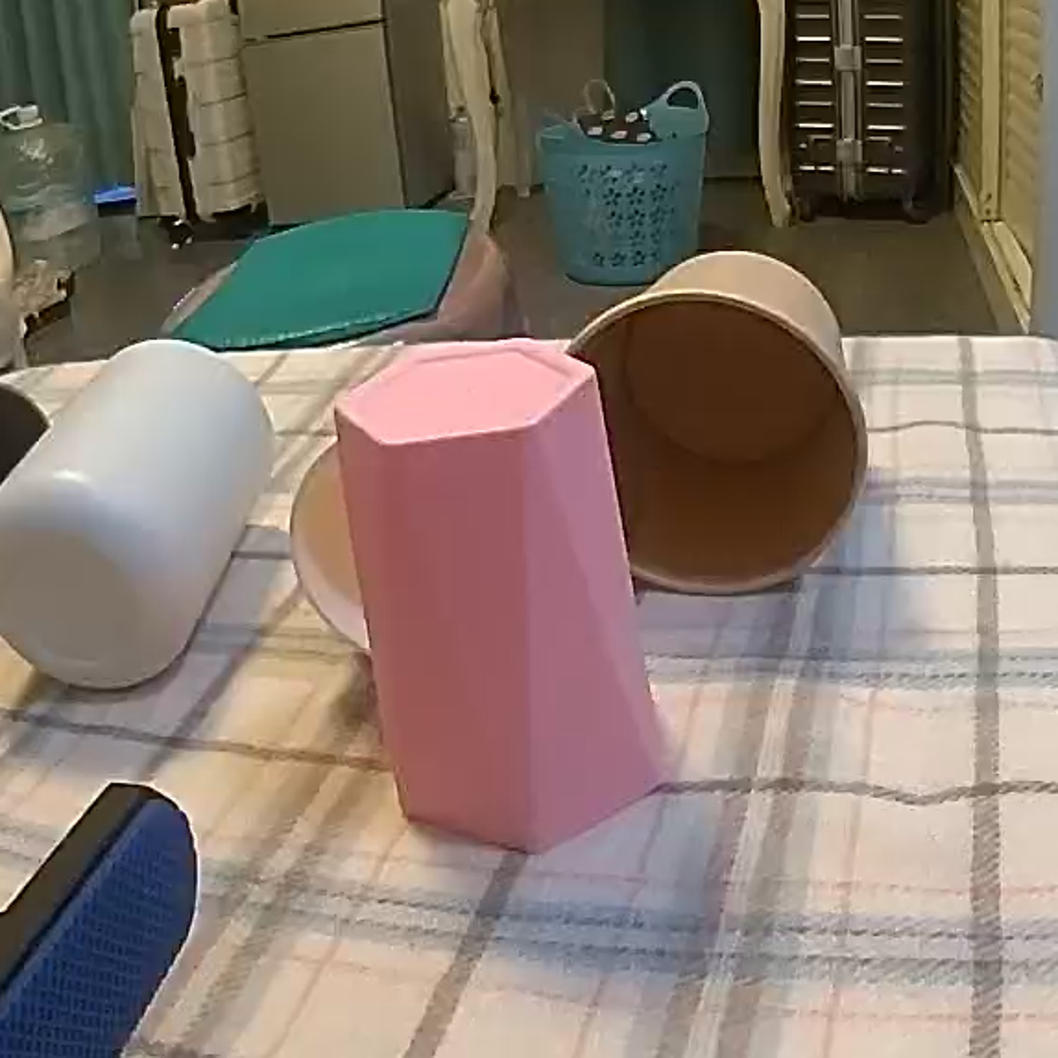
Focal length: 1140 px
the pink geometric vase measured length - 4.3 in
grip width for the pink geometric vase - 2.1 in
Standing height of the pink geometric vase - 3.7 in
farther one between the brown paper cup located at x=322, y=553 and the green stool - the green stool
